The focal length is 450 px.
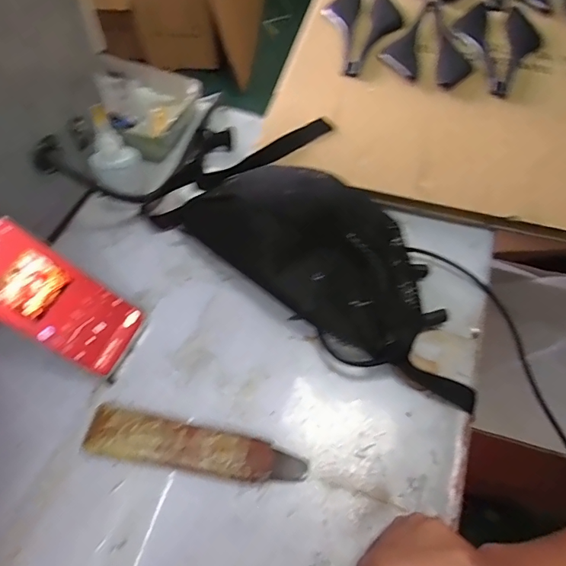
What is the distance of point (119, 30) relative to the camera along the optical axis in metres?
1.822

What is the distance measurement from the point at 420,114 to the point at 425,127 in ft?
0.062

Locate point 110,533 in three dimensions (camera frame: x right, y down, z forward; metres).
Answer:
(-0.139, 0.201, 0.373)

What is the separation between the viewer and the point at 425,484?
0.394m

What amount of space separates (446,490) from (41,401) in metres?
0.369

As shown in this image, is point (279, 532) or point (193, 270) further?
point (193, 270)

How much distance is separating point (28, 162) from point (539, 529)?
48.62 inches

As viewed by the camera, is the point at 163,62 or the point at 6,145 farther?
the point at 163,62

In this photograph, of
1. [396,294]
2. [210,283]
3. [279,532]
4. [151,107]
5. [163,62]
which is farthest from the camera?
[163,62]

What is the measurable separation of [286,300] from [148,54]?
1.815 meters

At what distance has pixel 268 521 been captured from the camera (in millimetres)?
379

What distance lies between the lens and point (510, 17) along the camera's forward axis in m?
0.723

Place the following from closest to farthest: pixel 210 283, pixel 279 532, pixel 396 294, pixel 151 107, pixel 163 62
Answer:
pixel 279 532
pixel 396 294
pixel 210 283
pixel 151 107
pixel 163 62

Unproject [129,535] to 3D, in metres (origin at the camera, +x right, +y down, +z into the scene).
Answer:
(-0.123, 0.202, 0.372)

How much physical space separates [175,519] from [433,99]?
1.941 ft

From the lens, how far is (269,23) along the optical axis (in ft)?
6.961

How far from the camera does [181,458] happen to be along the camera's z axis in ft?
1.264

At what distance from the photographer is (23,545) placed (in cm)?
37.2

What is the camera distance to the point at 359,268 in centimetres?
42.8

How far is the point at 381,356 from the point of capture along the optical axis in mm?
419

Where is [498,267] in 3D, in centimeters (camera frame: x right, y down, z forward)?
(39.0, -2.8, 81.1)

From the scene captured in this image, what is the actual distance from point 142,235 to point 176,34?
5.140ft
